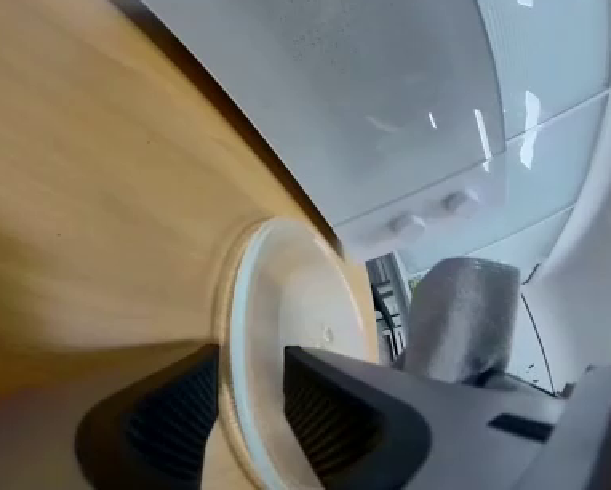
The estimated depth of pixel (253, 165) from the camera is 22.8 centimetres.
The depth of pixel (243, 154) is 21.9 centimetres.
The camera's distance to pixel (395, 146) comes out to 24.3 centimetres.
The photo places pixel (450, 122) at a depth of 22.3 centimetres.
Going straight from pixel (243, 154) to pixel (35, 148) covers 17.8 centimetres.
